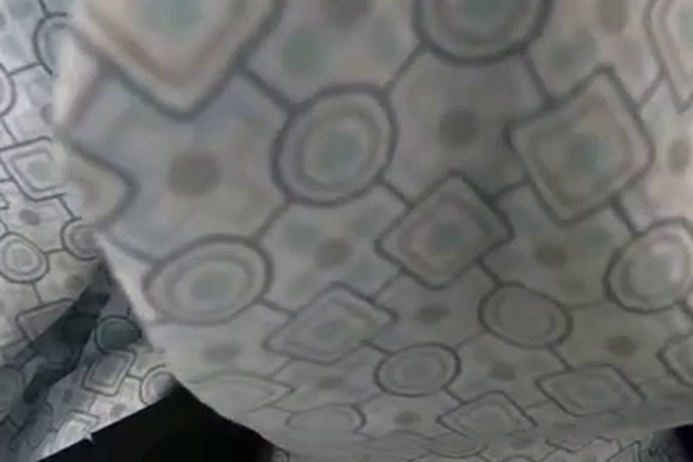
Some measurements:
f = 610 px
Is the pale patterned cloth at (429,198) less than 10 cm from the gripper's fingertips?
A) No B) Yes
B
